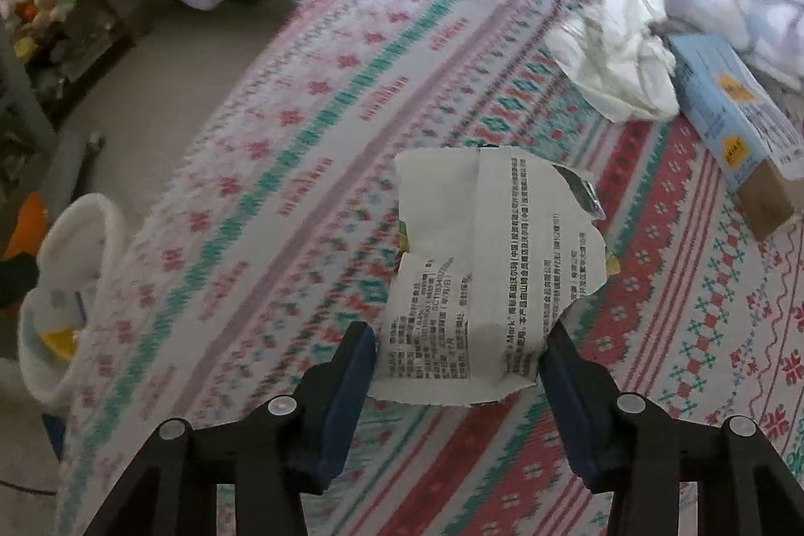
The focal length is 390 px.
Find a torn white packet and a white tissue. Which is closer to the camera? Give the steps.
Torn white packet: pixel (505, 245), depth ~ 11.3 cm
White tissue: pixel (605, 47), depth ~ 17.1 cm
Comparison: 11.3 < 17.1
Answer: torn white packet
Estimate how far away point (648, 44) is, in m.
0.15
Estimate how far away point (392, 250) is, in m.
0.17
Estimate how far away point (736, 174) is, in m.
0.16
